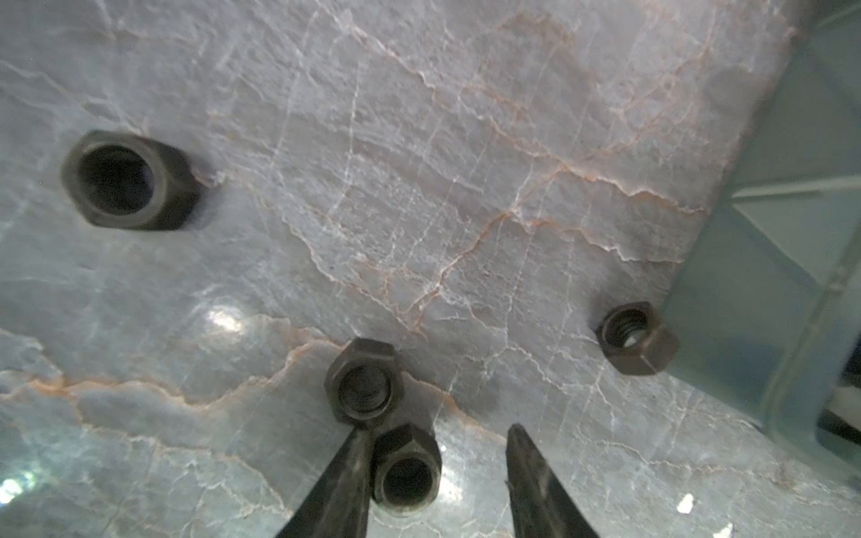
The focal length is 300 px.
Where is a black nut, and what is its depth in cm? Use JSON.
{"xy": [130, 184], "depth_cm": 7.6}
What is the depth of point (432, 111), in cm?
9.2
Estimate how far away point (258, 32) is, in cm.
8.1
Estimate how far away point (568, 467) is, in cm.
11.6
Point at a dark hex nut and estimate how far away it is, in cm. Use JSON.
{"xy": [638, 342], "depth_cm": 9.4}
